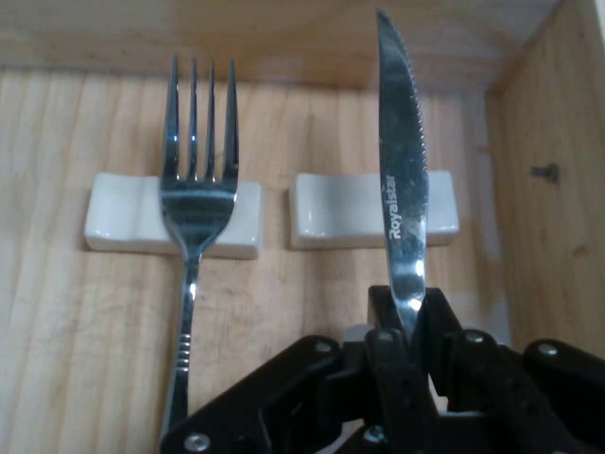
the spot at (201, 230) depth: 234 millimetres.
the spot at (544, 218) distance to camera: 238 millimetres.
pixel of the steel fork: (198, 203)
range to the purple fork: Purple fork not visible.
